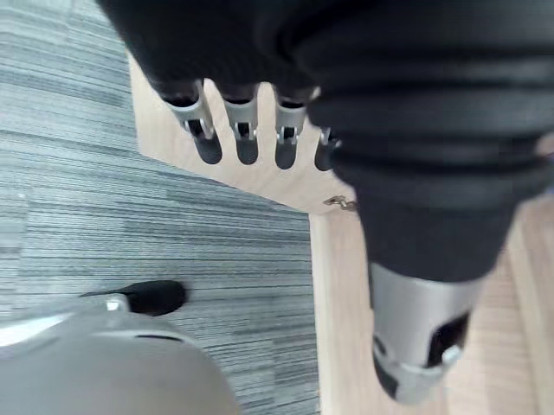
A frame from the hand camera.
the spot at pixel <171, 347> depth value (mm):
157
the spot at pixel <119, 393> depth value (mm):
111
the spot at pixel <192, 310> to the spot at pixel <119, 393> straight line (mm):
456
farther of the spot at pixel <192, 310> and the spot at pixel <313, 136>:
spot at pixel <192, 310>
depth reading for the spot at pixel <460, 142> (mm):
40
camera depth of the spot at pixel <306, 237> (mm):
692
